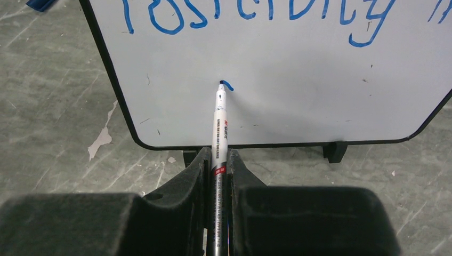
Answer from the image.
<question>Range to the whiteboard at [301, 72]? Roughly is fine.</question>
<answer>approx. 184 mm</answer>
